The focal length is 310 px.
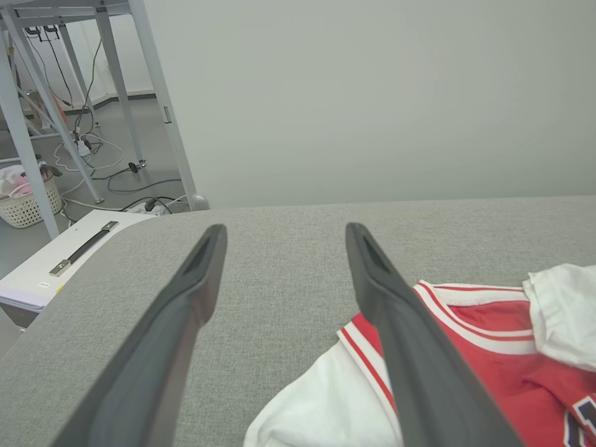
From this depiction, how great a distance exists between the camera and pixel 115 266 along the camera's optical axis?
35.4cm

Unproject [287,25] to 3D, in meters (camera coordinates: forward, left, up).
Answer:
(0.477, 0.017, 0.325)

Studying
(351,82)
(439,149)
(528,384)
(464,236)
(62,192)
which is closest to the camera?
(528,384)

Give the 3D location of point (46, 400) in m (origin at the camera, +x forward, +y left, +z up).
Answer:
(0.223, 0.202, -0.143)

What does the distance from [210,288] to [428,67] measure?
0.558 meters

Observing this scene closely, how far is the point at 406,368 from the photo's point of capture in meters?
0.065

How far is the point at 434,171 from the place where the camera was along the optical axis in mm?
616

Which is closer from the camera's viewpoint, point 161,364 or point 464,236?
point 161,364

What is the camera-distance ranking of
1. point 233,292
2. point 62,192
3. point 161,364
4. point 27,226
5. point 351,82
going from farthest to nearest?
point 62,192 > point 27,226 > point 351,82 > point 233,292 > point 161,364

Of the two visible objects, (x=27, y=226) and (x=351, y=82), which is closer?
(x=351, y=82)

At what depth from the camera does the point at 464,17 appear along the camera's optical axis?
1.497 ft

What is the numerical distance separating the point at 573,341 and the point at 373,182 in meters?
0.471

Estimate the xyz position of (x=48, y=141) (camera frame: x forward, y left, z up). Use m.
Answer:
(1.921, 1.745, 0.577)

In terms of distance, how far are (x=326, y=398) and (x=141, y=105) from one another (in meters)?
3.014

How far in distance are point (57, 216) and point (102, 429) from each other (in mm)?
1424

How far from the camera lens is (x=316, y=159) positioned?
0.621m

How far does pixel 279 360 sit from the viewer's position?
0.785ft

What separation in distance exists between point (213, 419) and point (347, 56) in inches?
20.87

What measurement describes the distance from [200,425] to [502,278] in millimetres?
286

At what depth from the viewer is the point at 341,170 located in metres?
0.632

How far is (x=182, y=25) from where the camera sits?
48.6cm

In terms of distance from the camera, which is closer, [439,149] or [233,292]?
[233,292]

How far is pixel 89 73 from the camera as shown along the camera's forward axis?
7.547ft
